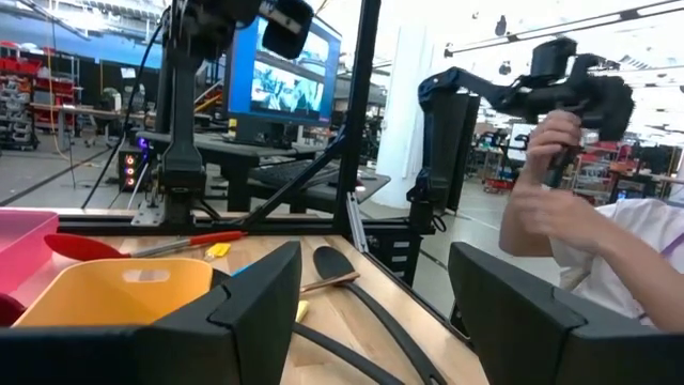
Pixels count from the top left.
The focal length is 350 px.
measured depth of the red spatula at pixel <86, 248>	534 mm.
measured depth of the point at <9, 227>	552 mm.
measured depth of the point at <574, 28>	4341 mm.
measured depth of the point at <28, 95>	4058 mm.
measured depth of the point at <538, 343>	65 mm.
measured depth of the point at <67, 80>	4107 mm.
